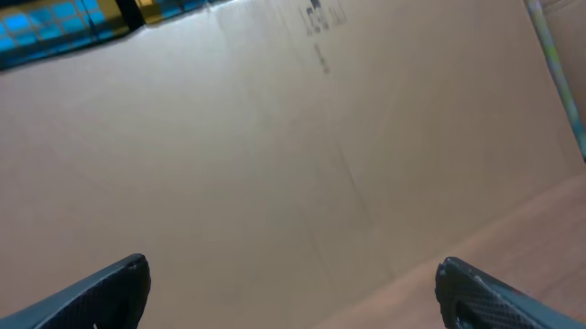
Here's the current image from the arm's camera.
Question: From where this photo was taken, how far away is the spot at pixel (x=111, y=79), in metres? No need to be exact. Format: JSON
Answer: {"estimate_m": 0.63}

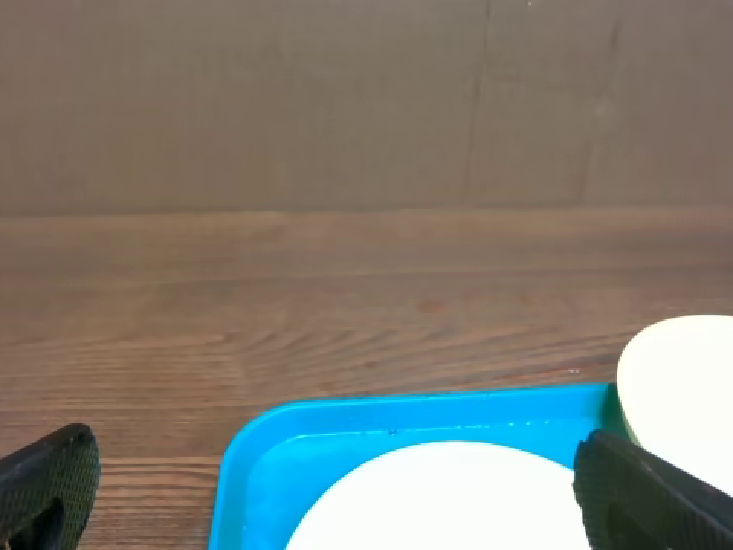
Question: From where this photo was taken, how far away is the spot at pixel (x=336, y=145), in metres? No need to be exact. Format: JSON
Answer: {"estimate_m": 0.58}

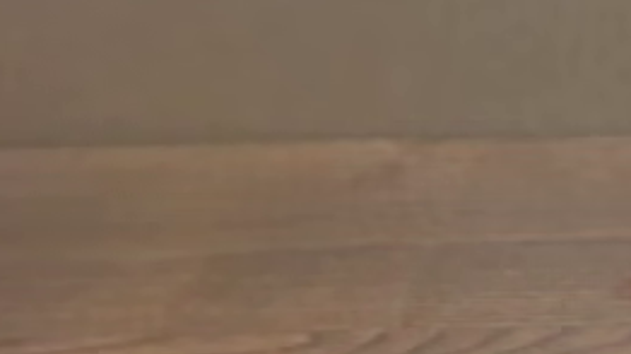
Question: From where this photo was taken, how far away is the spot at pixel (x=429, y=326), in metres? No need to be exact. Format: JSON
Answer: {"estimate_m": 0.39}

